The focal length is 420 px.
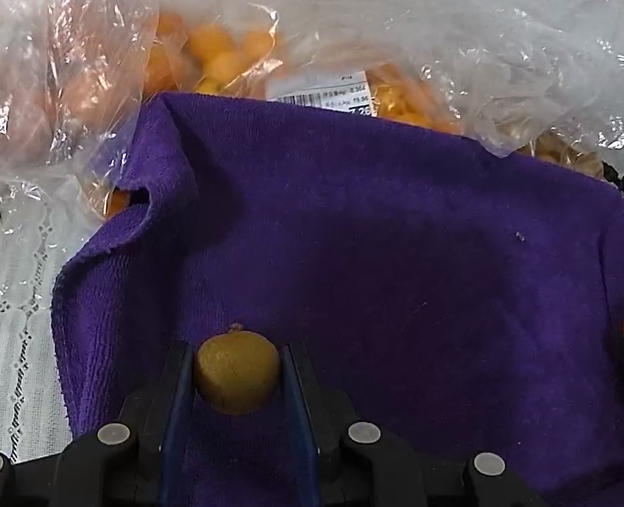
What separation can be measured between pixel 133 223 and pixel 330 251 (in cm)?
9.3

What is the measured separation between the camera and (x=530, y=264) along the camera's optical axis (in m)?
0.231

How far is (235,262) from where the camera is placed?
179mm

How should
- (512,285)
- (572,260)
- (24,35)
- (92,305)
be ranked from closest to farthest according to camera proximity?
(92,305) → (24,35) → (512,285) → (572,260)

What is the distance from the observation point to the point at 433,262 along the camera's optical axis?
0.685 ft

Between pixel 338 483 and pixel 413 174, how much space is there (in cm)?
18.1

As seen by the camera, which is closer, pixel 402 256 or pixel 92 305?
pixel 92 305

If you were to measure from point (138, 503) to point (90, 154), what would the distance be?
14.2cm

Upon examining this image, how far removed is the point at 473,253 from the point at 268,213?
0.114 meters

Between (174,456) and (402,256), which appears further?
(402,256)

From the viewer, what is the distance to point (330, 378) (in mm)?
162

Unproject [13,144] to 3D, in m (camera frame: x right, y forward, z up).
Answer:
(-0.132, 0.149, 0.050)

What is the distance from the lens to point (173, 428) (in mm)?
77

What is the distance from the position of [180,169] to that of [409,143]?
0.404 feet

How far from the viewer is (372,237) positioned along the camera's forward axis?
0.206 meters

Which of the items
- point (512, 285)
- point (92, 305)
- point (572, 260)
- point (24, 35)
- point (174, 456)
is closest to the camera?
point (174, 456)

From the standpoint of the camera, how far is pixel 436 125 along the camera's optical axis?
0.729 ft

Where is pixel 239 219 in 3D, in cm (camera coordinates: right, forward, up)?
(-3.3, 19.1, 1.5)

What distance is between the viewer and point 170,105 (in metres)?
0.177

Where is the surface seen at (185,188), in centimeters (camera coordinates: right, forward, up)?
(-4.6, 14.8, 2.4)

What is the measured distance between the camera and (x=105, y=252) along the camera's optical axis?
123 millimetres

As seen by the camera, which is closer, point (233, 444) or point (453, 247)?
point (233, 444)

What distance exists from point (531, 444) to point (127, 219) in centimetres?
20.4
